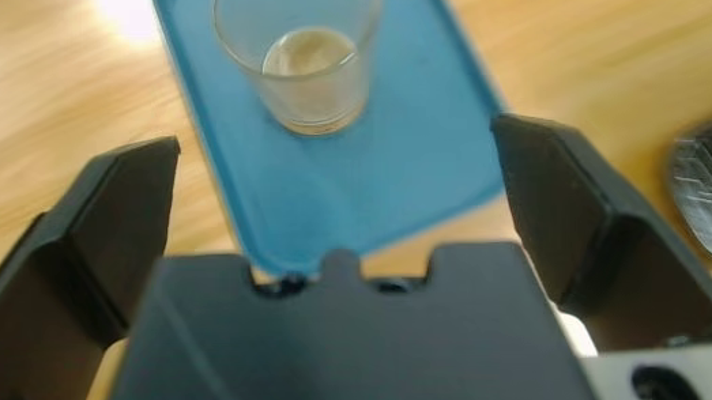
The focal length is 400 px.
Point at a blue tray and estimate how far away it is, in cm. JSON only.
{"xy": [414, 163], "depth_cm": 23.7}
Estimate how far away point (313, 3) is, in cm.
25.4
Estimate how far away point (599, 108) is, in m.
0.24
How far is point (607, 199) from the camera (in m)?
0.07
